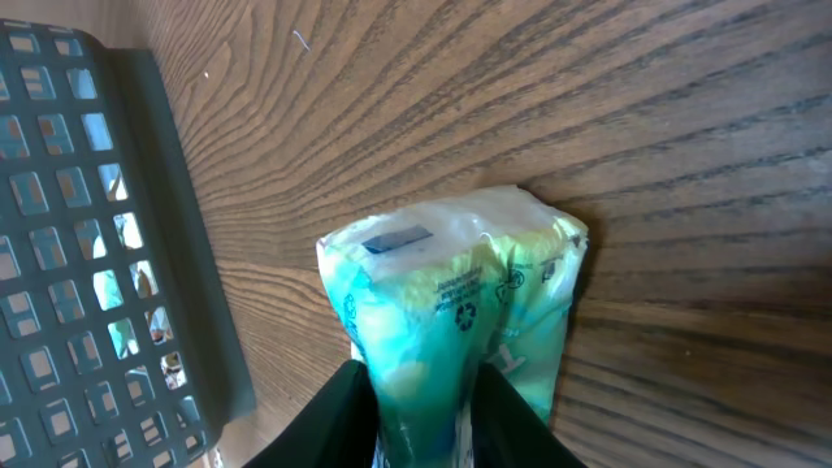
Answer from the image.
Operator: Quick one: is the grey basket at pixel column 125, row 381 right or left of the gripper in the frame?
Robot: Left.
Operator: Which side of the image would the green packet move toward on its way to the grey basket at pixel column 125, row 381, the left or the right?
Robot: Left.
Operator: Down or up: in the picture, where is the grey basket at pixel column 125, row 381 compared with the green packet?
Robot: Down.
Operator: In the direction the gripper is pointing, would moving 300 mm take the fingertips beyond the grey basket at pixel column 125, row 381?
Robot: Yes.
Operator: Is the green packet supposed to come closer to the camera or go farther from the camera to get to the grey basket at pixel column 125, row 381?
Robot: Farther.
